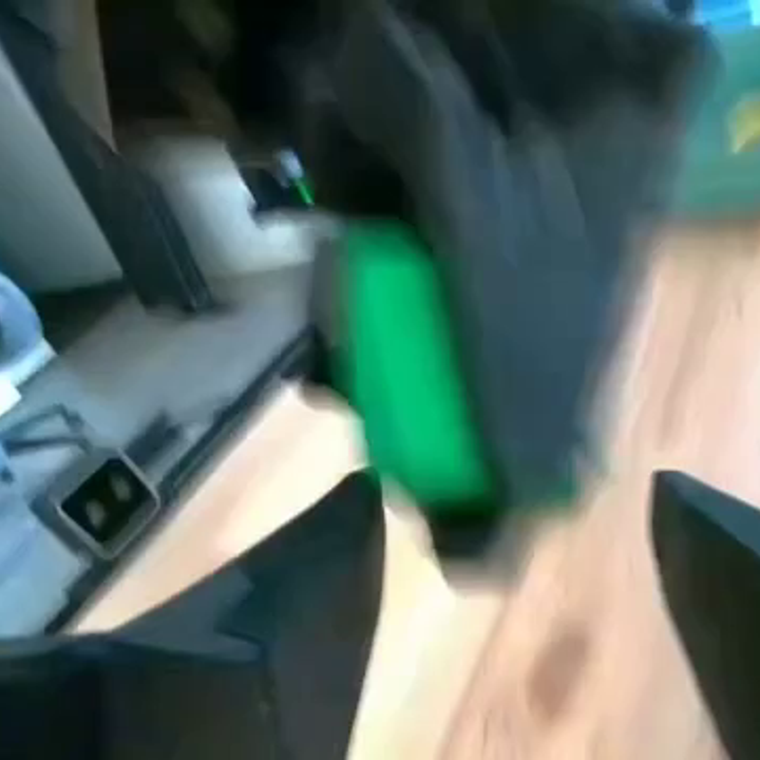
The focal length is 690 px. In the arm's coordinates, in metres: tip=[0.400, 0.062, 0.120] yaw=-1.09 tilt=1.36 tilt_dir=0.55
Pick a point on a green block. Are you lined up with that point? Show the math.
Green block: at (404, 391)
Where the gripper would land if lowered vertically: (529, 500)
Error right in the picture ≈ -0.008 m
Error up in the picture ≈ -0.007 m, after correcting for the viewing angle (in raw pixels, the point is above the landing spot)
Picture right, in the arm's axes = (cos(yaw), sin(yaw)) = (cos(-1.09), sin(-1.09)) = (0.462, -0.887)
Picture up, in the arm's axes = (-sin(yaw), cos(yaw)) = (0.887, 0.462)
Move = error right × picture right + error up × picture up = -0.008 × (0.462, -0.887) + (-0.007) × (0.887, 0.462) = (-0.010, 0.004) m
New position = tip + move = (0.400, 0.062) + (-0.010, 0.004) = (0.390, 0.066) m
Length of the move = √((-0.010)² + 0.004²) = 0.011 m
Lined up (within 0.02 m)? 0.011 < 0.02, so yes
